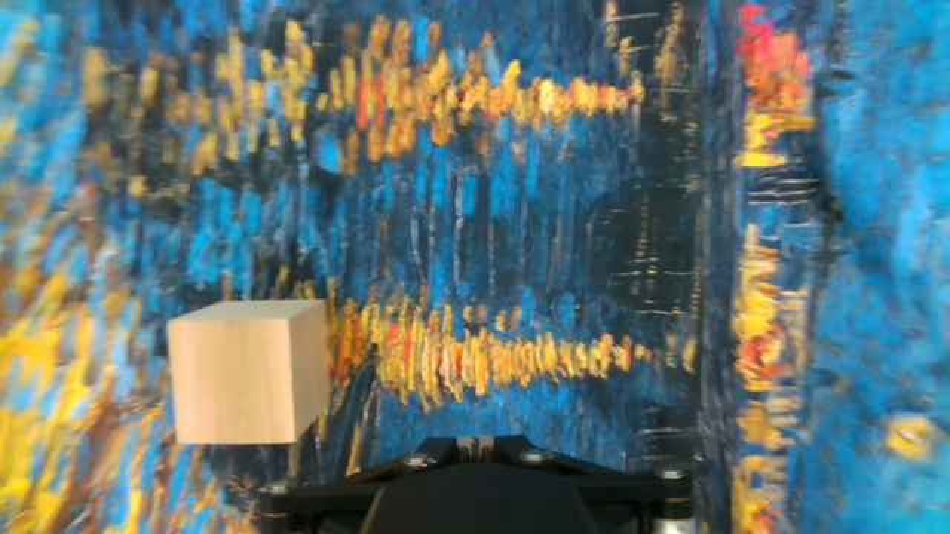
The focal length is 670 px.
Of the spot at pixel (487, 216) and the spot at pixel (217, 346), the spot at pixel (487, 216) is lower.
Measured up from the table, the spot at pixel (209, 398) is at 61 millimetres.
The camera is 364 millimetres above the table.
